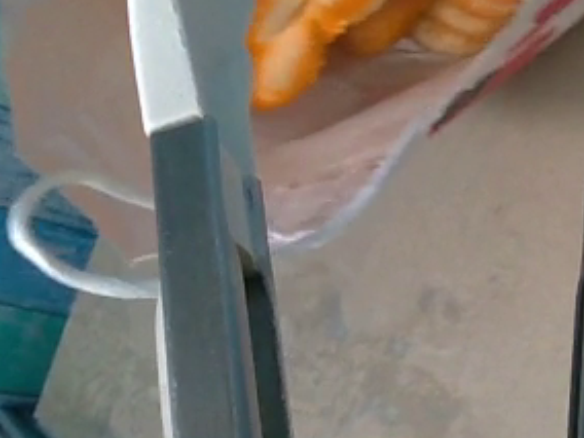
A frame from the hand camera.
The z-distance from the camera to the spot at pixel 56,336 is 0.793 m.
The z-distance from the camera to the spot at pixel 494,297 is 0.378 m.
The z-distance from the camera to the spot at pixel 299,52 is 0.310 m.
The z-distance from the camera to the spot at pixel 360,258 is 0.458 m.
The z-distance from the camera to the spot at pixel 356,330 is 0.445 m.
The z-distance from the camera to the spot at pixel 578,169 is 0.360 m.
